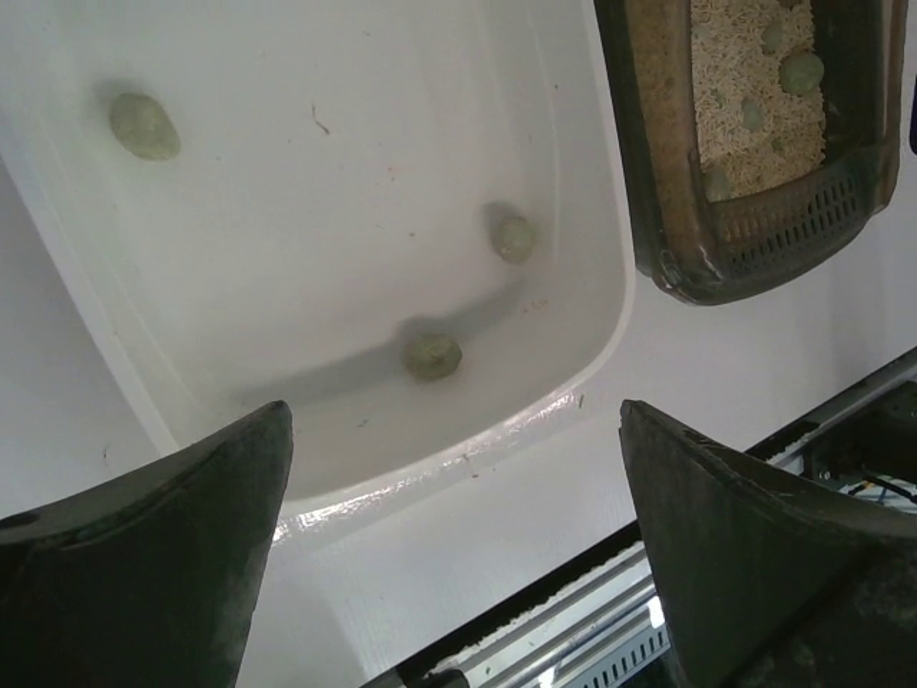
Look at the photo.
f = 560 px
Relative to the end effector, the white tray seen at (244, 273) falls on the left.
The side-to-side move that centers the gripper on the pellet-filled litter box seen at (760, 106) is 24.4 centimeters to the right.
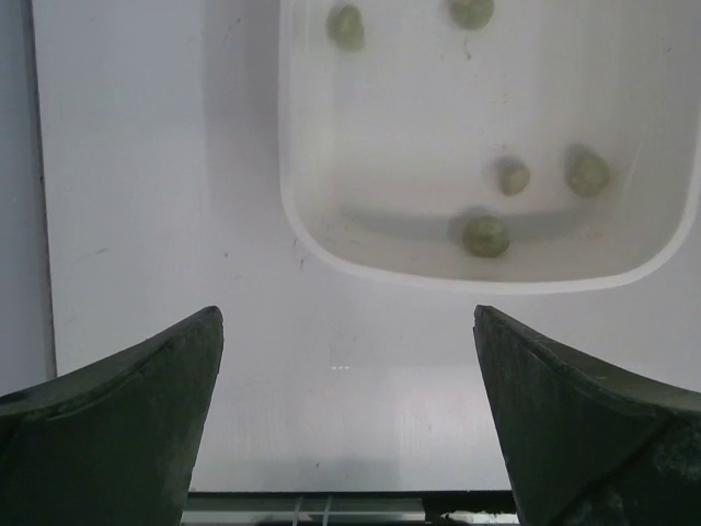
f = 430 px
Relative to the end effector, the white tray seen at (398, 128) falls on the right.
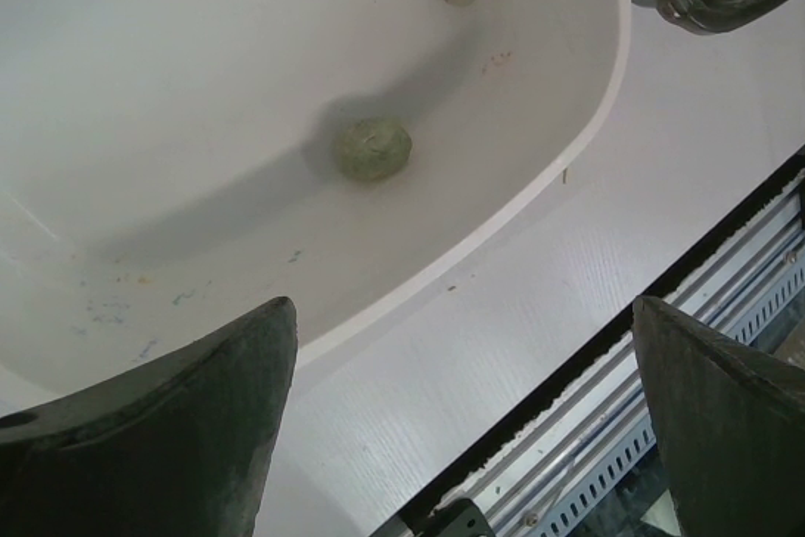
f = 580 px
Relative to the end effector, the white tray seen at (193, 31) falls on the left.
